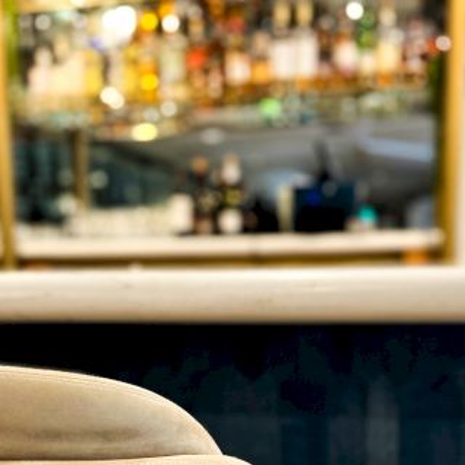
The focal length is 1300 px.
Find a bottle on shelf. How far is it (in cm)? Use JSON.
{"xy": [172, 58], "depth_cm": 394.2}
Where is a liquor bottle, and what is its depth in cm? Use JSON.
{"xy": [196, 55], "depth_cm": 393.4}
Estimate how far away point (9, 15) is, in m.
3.929
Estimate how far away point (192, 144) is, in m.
4.360
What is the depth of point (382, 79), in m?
3.786
